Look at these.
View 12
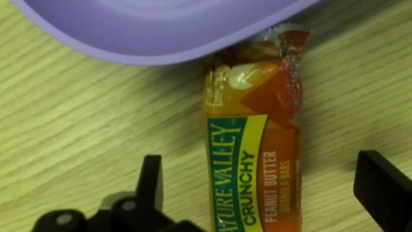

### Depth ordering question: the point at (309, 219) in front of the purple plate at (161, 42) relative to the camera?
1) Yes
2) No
2

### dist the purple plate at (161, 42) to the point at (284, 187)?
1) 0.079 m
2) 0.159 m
1

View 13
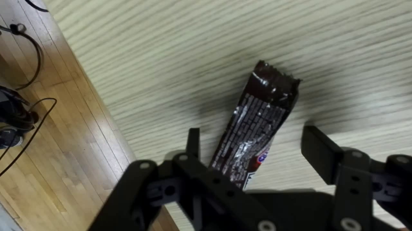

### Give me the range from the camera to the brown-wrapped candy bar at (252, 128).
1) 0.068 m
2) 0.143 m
2

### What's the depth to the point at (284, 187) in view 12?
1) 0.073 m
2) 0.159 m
2

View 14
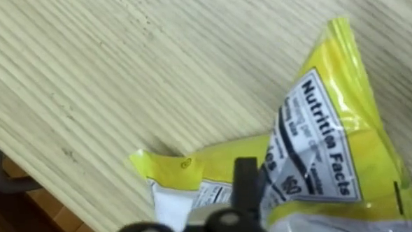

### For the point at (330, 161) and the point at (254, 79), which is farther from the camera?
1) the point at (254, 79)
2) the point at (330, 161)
1

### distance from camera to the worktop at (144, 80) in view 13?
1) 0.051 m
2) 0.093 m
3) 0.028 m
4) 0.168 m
4

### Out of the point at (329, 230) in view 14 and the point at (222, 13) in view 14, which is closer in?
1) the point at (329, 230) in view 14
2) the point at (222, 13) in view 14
1

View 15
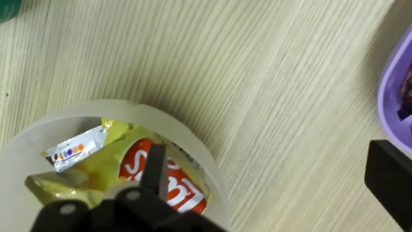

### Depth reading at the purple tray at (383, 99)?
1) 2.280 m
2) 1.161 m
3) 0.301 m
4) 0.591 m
3

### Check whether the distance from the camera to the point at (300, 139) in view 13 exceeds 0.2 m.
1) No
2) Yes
1

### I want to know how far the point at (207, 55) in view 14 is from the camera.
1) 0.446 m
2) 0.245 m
2

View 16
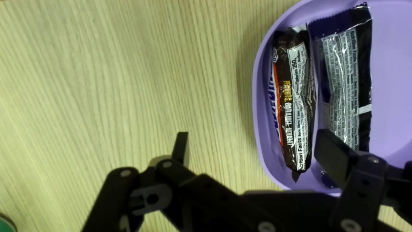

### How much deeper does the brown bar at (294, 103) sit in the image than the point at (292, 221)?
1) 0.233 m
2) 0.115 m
2

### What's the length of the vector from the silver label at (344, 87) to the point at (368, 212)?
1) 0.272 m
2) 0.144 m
2

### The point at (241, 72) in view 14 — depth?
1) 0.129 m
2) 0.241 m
2

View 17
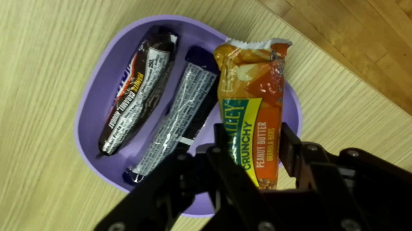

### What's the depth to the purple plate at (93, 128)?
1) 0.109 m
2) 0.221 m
2

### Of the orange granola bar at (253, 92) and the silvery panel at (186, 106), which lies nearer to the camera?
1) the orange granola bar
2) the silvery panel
1

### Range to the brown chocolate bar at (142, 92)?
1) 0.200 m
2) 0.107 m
1

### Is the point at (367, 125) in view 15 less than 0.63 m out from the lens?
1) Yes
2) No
1

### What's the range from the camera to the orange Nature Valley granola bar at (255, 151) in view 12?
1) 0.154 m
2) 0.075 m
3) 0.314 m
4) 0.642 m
1

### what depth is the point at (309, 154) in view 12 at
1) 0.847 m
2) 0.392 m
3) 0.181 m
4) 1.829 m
3

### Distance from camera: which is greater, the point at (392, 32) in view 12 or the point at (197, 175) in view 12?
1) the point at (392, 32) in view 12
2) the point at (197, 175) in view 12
2

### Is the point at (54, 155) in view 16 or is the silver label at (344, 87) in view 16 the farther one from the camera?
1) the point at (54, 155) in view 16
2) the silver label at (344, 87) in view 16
1

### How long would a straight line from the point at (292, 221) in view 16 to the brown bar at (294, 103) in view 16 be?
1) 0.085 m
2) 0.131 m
2

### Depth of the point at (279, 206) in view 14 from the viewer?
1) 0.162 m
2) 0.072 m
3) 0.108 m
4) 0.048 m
1

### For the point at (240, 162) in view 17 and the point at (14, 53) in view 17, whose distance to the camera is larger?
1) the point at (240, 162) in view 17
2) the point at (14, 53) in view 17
2

